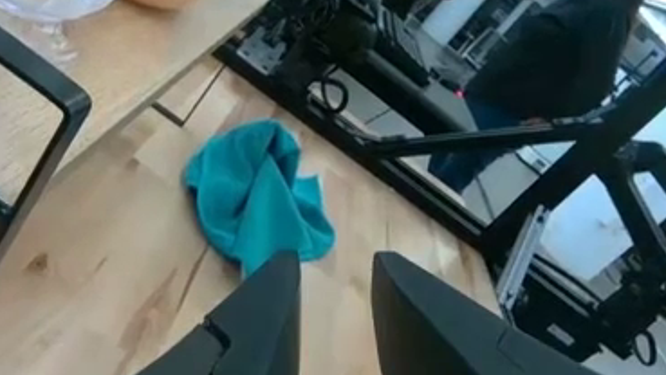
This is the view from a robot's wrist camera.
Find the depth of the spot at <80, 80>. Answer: 0.202 m
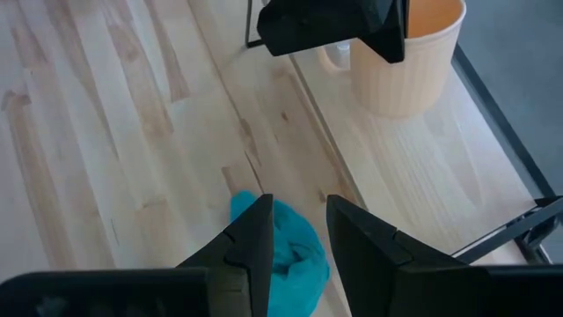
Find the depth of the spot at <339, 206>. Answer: 0.095 m
